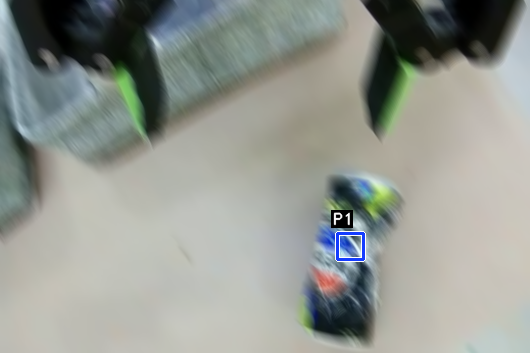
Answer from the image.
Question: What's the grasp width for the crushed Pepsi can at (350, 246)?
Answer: 1.6 inches.

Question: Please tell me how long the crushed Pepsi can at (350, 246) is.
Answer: 4.3 inches.

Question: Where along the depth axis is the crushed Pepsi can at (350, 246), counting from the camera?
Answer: 9.6 inches.

